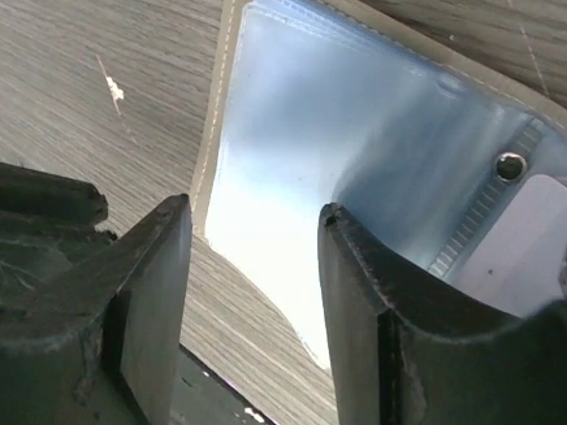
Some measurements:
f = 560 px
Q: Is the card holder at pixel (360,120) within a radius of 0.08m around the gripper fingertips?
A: Yes.
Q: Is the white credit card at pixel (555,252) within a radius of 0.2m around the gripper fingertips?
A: Yes.
